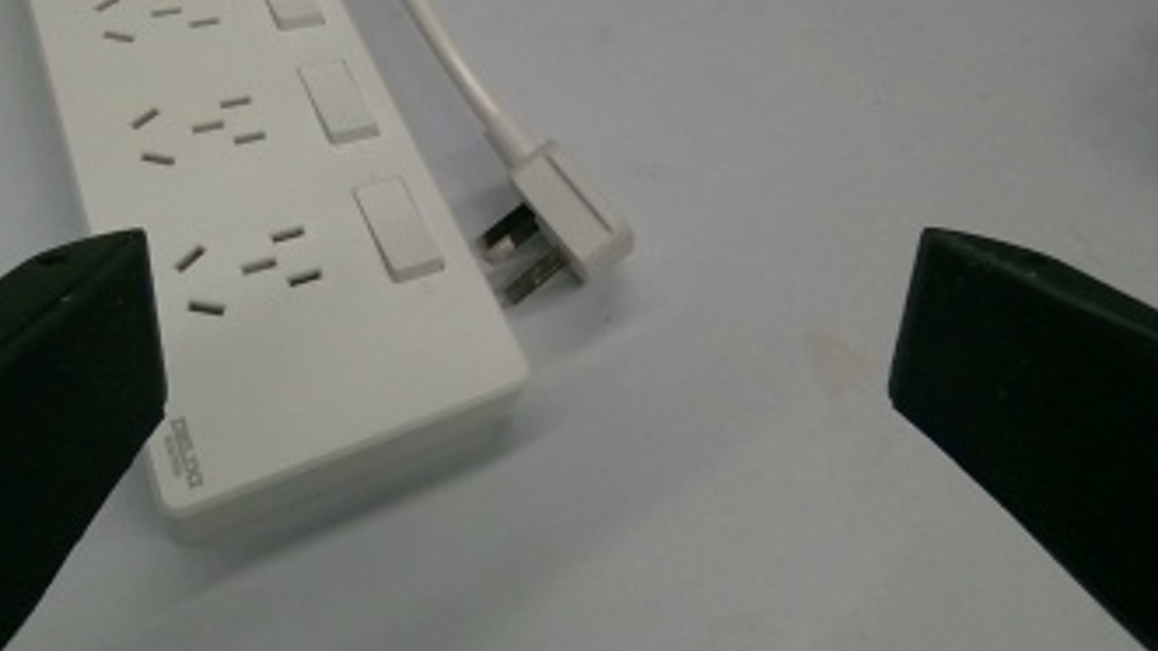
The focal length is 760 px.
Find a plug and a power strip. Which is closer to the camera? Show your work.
Plug: pixel (565, 211), depth ≈ 19.6 cm
Power strip: pixel (344, 355), depth ≈ 17.3 cm
Depths: 17.3 < 19.6
Closer to the camera: power strip
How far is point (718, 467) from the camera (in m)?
0.202
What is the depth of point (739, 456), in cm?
20.5
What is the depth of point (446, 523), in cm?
18.1
